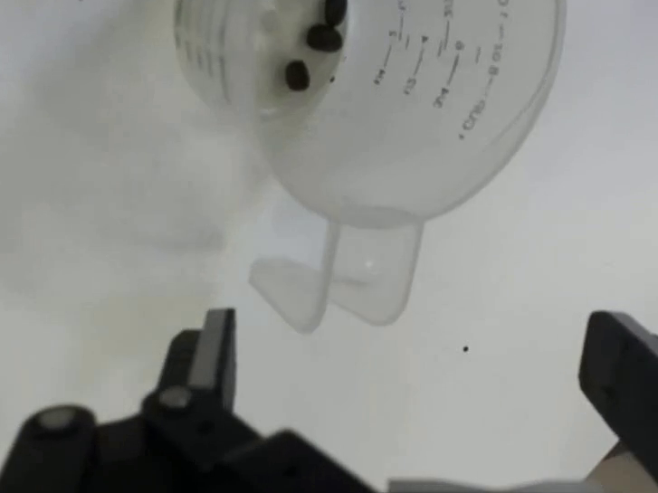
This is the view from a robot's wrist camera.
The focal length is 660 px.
closer to viewer point x=283, y=445 vs point x=548, y=406: point x=283, y=445
3D distance between point x=593, y=175 and point x=368, y=254 (inches): 5
point x=315, y=238 observed depth (inches): 10
lens-to-point x=368, y=254 distance (inches): 11
measured depth of point x=393, y=294 (inches): 11
